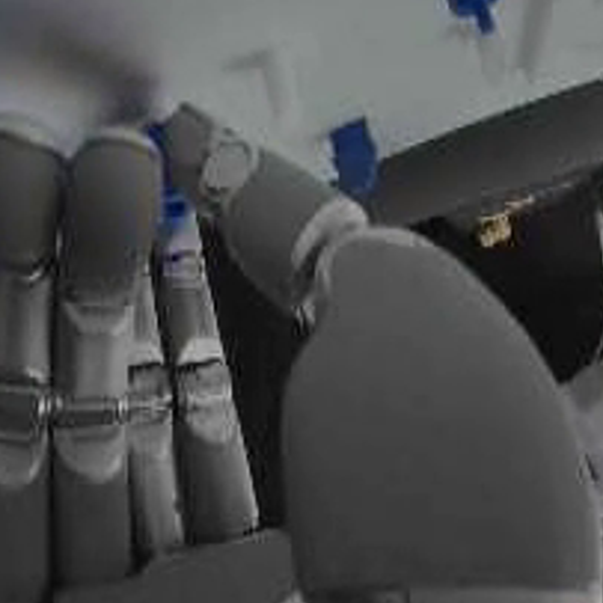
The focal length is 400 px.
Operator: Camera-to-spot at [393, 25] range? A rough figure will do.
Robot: 11 cm
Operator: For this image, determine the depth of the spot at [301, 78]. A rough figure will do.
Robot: 13 cm
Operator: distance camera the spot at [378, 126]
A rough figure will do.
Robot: 19 cm
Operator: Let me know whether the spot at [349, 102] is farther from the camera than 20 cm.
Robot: no
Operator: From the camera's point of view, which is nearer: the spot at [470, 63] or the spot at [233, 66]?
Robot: the spot at [233, 66]
